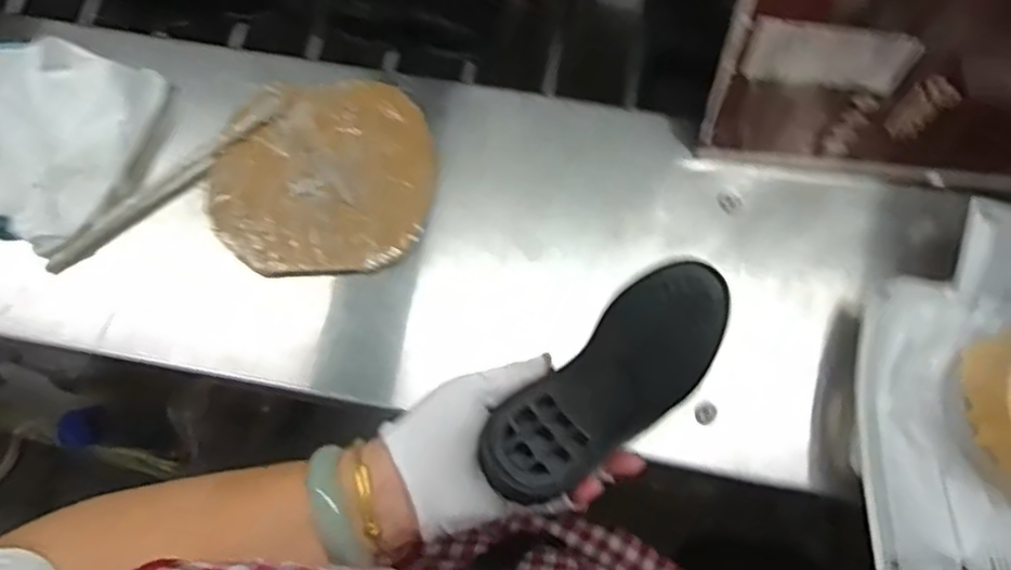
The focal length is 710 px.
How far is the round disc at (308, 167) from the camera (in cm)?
49.2
